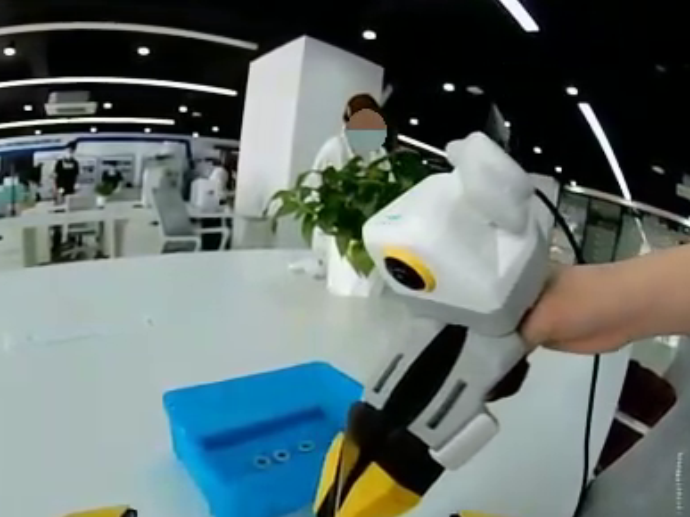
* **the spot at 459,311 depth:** 7 inches
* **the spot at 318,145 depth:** 123 inches
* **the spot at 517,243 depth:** 6 inches
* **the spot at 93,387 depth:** 13 inches
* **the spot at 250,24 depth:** 114 inches
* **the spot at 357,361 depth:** 20 inches
